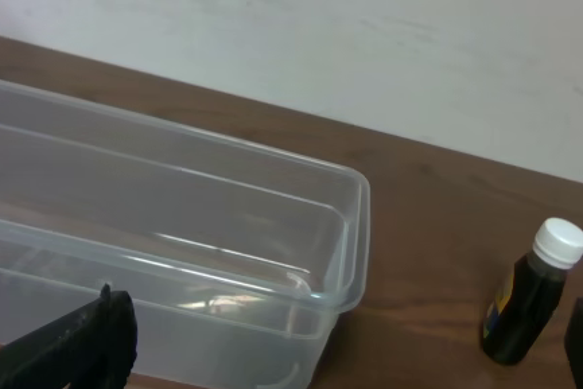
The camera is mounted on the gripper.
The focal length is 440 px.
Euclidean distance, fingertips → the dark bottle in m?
around 0.239 m

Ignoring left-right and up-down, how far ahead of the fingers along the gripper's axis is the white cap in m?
around 0.164 m

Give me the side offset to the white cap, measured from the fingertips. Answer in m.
0.134 m right

